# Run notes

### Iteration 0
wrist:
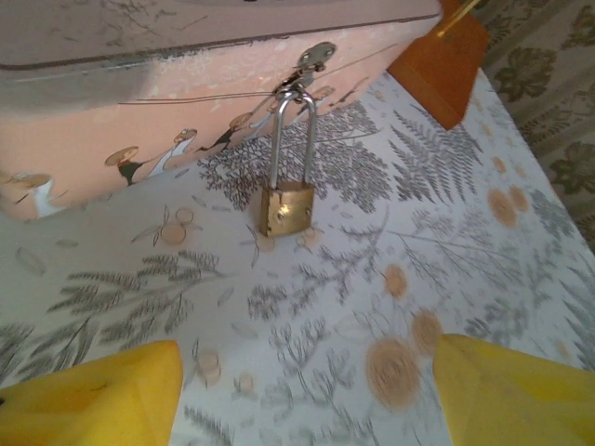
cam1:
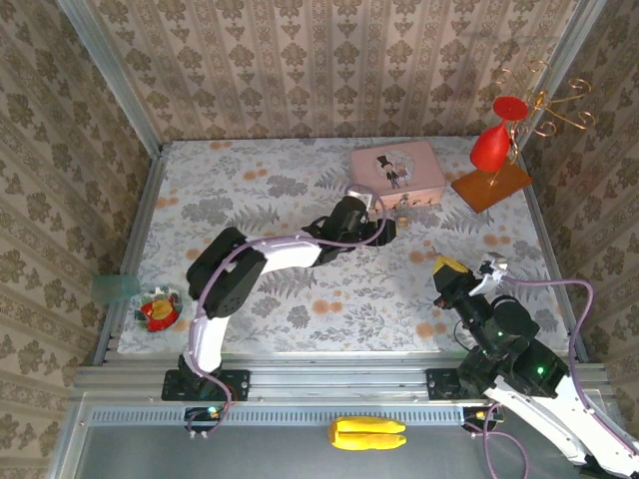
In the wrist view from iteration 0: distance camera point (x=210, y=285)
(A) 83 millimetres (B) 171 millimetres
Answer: B
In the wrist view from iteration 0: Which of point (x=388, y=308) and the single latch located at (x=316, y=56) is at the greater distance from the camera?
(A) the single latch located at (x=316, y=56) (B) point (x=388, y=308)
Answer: B

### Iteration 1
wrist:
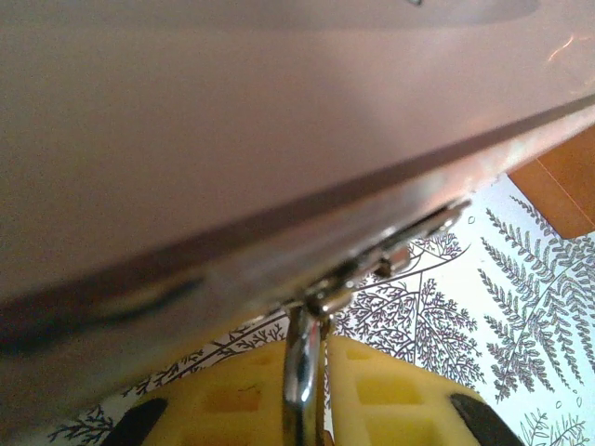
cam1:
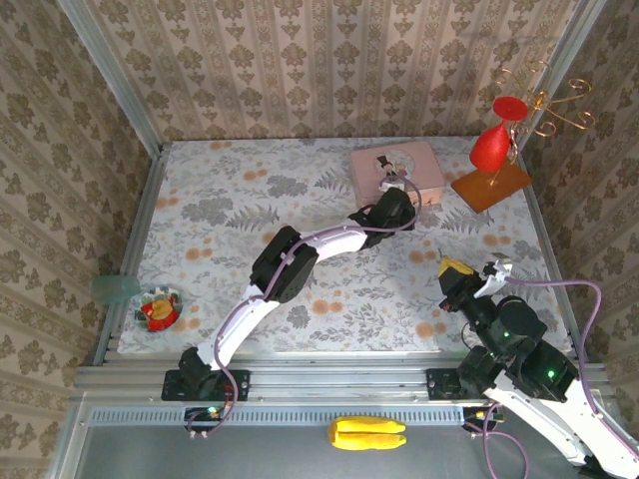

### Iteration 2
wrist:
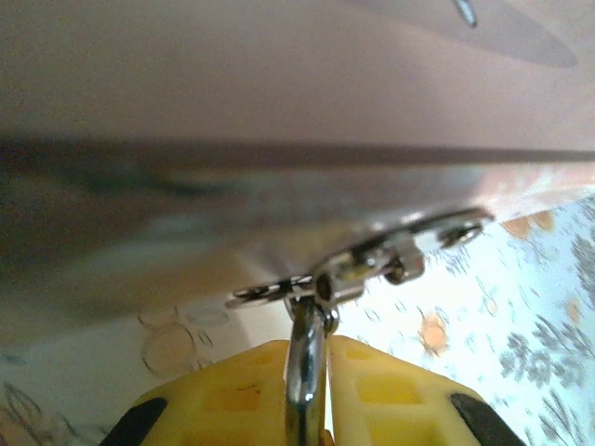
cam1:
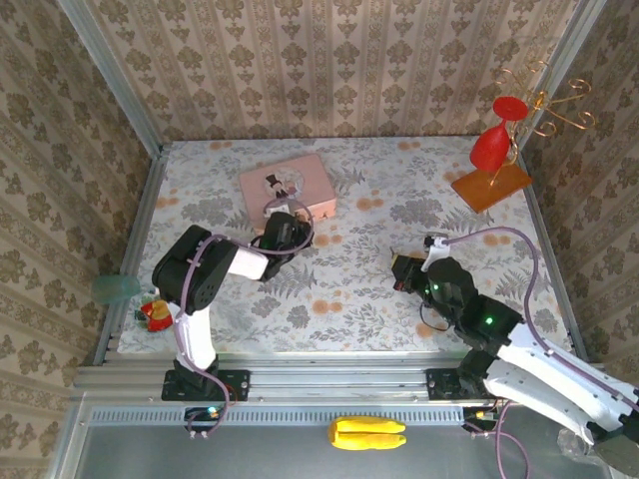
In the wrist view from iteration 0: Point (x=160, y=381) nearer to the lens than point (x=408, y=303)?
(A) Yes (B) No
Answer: A
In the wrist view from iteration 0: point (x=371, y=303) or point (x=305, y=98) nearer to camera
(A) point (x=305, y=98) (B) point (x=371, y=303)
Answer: A
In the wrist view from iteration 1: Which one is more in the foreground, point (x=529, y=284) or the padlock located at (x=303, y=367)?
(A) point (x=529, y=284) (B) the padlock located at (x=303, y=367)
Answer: B
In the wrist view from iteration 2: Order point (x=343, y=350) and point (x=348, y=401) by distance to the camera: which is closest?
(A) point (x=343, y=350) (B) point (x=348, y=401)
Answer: B
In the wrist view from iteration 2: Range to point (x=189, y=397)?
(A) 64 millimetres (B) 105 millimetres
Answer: A
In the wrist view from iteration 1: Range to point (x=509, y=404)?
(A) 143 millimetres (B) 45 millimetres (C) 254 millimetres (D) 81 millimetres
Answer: A
